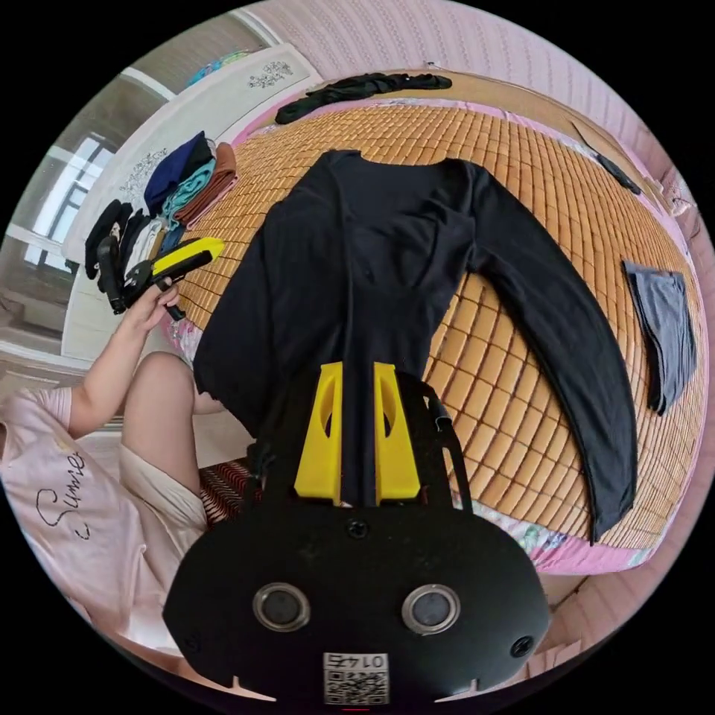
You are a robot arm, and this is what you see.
### How far away does pixel (329, 352) sit from the point where this was shot in millimeters? Tell me briefly.
268 millimetres, roughly.

### Pixel (367, 177) — depth in millimeters? Answer in a sentence.
It's roughly 305 millimetres from the lens.

### Please verify whether the lens is less than 500 millimetres from pixel (528, 293).
yes

### Distance of pixel (329, 352) relative to pixel (398, 468) in millimeters? Tell me briefly.
216 millimetres or so.

### what is distance between pixel (232, 335) and pixel (528, 293)
Give it in millimeters. Tell me briefly.
Approximately 456 millimetres.

### Which is the closer of the two, pixel (471, 252) or pixel (398, 468)? Answer in a sentence.
The closer one is pixel (398, 468).

### Less than 200 millimetres between the lens and pixel (407, 300)?
no

### I need to know: is pixel (232, 335) over 600 millimetres from the camera?
no

